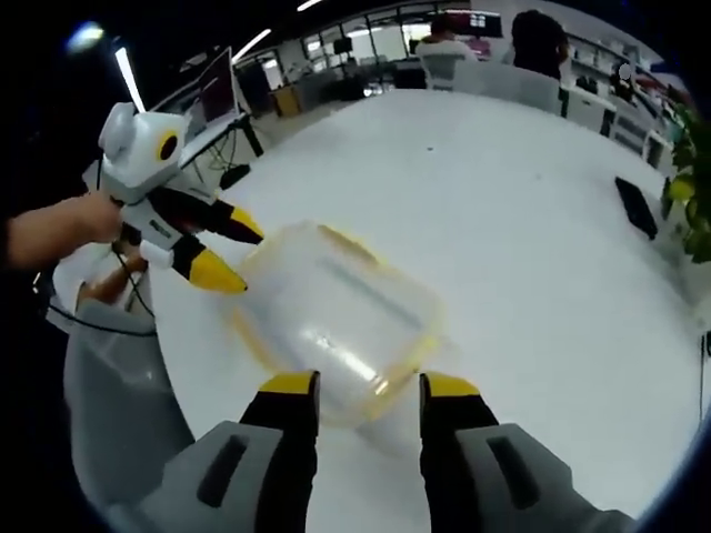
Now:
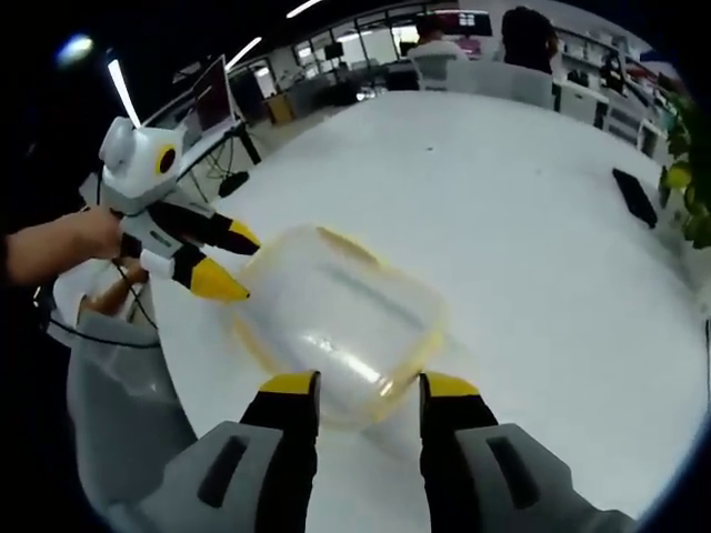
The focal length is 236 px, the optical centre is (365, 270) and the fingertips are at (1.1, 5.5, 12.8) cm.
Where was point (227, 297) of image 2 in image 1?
[226, 289]
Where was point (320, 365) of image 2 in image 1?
[319, 364]
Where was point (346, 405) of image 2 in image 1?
[342, 403]
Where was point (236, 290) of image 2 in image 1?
[235, 282]
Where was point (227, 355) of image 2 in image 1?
[225, 348]
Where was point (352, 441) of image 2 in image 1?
[346, 438]
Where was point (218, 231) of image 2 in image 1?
[219, 218]
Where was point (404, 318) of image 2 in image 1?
[403, 317]
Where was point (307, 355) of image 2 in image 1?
[306, 353]
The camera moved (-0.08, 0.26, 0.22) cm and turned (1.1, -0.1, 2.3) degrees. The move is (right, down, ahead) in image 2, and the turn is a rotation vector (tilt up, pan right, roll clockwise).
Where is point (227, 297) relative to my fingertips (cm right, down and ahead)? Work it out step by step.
Same point in image 1: (226, 289)
Lens distortion: too large to triangulate
Depth ≈ 15.9 cm
Right of the camera ≈ -10.6 cm
Down from the camera ≈ 2.1 cm
Offset = (right, down, depth) - fingertips = (-10.6, 2.1, 15.9) - (1.1, 5.5, 12.8) = (-11.7, -3.4, 3.1) cm
Between the fingers? no
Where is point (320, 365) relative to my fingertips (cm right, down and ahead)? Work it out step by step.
Same point in image 1: (319, 364)
Lens distortion: small
With the camera's turn undone = (319, 364) rotated by (-1.1, 0.1, -2.3) degrees = (323, 371)
Parallax in y = 371 - 365 = 6 px, too small to triangulate
Depth ≈ 18.6 cm
Right of the camera ≈ -3.8 cm
Down from the camera ≈ 8.1 cm
Offset = (right, down, depth) - fingertips = (-3.8, 8.1, 18.6) - (1.1, 5.5, 12.8) = (-4.9, 2.6, 5.8) cm
Between the fingers? no
